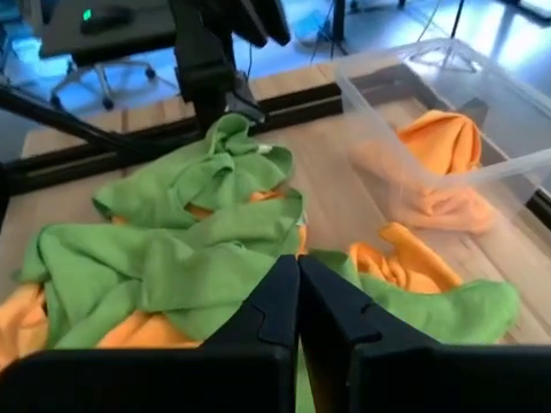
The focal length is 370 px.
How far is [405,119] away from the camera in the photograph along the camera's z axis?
65.0 cm

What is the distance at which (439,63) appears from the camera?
0.54 meters

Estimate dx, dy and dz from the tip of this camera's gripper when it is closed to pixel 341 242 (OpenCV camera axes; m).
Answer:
(0.078, 0.028, 0.378)

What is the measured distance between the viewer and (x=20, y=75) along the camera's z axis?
2.87 meters

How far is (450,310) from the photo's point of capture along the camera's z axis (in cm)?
35.7

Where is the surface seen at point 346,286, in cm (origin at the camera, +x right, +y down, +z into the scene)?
(1.6, 1.8, 8.3)

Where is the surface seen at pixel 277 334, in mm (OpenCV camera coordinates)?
(0, 21, 62)

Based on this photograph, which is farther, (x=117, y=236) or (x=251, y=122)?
(x=251, y=122)

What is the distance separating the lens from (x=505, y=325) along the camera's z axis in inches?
14.00

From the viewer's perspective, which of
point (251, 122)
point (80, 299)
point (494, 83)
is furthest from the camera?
point (251, 122)

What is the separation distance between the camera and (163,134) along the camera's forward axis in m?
0.65

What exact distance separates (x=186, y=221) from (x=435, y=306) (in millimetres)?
304

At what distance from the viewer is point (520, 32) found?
103.13 inches

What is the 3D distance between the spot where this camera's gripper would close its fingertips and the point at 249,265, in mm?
270

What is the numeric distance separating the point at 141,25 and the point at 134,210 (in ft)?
1.87

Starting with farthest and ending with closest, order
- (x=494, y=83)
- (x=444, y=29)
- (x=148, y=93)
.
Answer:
(x=444, y=29) > (x=148, y=93) > (x=494, y=83)

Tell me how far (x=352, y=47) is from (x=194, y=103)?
2396 millimetres

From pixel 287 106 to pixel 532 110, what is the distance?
1.251 ft

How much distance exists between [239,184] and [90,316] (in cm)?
24.4

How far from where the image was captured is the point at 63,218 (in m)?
0.56

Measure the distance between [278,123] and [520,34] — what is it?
9.095 feet

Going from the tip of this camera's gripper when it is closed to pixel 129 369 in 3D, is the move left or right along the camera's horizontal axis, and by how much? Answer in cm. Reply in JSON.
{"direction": "left", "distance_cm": 2.1}

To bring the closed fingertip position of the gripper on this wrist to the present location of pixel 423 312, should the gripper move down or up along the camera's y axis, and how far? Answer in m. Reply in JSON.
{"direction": "down", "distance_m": 0.082}

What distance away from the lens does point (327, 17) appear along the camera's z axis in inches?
111.64

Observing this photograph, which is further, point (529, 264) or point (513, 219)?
point (513, 219)

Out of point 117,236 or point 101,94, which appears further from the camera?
point 101,94

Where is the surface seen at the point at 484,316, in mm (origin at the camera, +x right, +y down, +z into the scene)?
(192, 101, 344)
